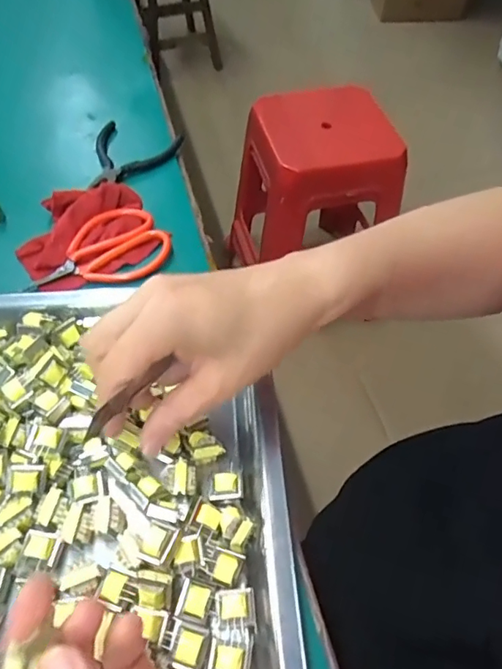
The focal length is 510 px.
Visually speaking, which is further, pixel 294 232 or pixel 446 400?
pixel 446 400

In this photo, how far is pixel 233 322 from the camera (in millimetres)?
240

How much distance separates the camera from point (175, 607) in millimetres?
255

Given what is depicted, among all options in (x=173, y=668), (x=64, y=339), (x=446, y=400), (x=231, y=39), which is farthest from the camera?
(x=231, y=39)

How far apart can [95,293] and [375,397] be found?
3.951ft

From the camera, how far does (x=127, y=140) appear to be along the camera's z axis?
53.2cm

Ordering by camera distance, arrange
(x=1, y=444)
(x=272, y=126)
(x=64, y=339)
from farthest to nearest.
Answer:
(x=272, y=126), (x=64, y=339), (x=1, y=444)

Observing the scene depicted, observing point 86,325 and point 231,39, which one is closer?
point 86,325

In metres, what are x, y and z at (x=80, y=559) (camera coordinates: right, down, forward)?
(-0.092, 0.122, 0.277)

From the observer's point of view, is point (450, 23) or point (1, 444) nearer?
point (1, 444)

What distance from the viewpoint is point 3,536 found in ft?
0.891

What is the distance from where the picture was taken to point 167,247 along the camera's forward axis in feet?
1.348

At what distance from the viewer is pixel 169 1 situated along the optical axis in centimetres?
187.3

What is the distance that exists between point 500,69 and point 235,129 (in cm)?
98.9

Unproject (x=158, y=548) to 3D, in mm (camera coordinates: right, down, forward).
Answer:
(-46, 107, 256)

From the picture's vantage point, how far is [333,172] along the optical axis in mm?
934

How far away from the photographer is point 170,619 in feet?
0.825

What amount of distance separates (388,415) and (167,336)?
1321 mm

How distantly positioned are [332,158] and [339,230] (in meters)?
0.461

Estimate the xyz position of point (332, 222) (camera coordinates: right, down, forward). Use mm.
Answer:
(231, -317, 1443)

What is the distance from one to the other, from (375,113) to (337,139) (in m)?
0.099

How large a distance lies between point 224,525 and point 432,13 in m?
2.465

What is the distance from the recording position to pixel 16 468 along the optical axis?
280mm
